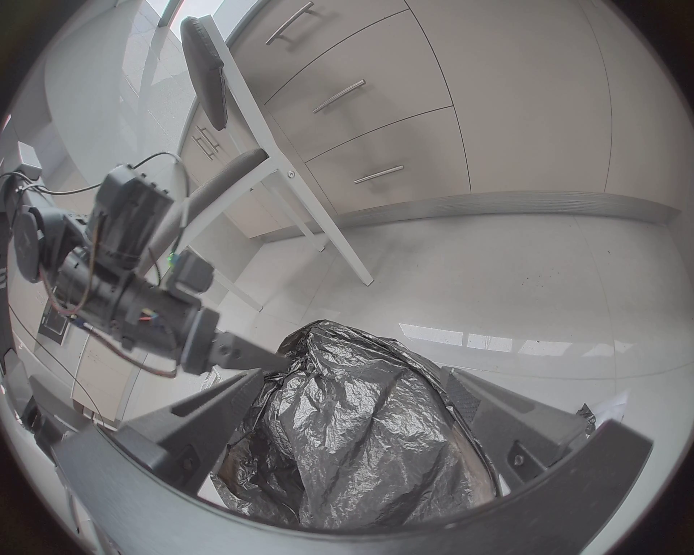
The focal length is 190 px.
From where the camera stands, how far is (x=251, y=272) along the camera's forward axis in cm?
105.4

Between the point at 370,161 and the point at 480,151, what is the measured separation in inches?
11.03

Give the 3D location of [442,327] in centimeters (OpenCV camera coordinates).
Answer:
(20.3, 10.6, 36.6)

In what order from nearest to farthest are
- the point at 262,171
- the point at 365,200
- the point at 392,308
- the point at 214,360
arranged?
1. the point at 214,360
2. the point at 262,171
3. the point at 392,308
4. the point at 365,200

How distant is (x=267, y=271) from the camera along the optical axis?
944 mm

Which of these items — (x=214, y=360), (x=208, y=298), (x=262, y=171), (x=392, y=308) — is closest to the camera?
(x=214, y=360)

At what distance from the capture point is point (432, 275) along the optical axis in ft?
1.500

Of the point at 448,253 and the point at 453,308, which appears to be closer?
the point at 453,308

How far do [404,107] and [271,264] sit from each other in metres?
0.897

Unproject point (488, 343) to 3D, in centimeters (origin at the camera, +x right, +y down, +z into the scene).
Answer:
(27.1, 12.7, 29.6)

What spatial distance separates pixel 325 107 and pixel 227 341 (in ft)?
1.756

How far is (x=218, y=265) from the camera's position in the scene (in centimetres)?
101.2

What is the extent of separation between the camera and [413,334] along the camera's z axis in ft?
1.281

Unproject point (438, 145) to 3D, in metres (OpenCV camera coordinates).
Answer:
(0.211, -0.304, 0.353)

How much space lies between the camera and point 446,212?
54.8 cm

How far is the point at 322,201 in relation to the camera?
660mm

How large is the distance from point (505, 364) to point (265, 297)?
0.841 metres

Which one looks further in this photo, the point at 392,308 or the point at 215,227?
the point at 215,227

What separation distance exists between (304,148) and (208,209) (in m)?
0.377

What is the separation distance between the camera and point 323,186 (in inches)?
23.43

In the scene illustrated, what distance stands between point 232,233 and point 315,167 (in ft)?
2.720

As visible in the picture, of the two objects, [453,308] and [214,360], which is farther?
[453,308]

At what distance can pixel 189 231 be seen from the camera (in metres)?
0.252
